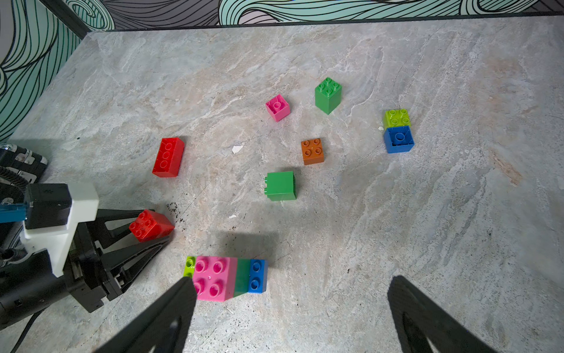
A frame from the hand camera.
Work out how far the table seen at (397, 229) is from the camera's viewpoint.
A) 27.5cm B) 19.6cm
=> A
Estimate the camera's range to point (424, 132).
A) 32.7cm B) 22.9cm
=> A
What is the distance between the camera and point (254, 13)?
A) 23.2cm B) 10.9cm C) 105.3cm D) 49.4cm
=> D
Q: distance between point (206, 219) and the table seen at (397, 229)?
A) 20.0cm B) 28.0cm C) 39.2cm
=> B
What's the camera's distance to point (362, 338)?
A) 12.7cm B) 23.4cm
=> B
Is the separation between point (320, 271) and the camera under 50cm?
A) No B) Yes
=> B
